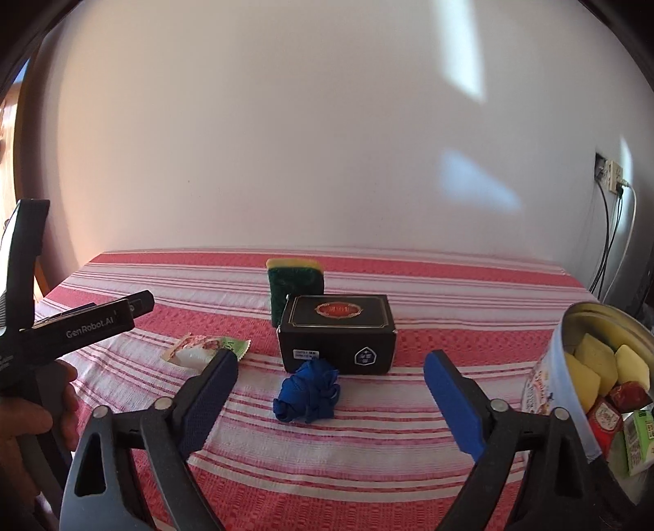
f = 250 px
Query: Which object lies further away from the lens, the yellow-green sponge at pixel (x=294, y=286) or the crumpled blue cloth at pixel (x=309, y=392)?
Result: the yellow-green sponge
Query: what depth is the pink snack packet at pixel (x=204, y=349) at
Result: roughly 18.5 centimetres
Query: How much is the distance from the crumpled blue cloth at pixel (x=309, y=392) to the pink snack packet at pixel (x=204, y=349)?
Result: roughly 9.7 centimetres
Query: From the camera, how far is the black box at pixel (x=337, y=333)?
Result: roughly 17.1 centimetres
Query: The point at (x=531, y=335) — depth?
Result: roughly 21.6 centimetres
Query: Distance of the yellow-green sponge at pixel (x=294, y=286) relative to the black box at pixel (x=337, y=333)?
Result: roughly 6.4 centimetres
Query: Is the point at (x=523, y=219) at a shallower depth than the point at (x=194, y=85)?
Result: no
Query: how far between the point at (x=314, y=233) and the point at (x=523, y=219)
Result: roughly 40.9 centimetres
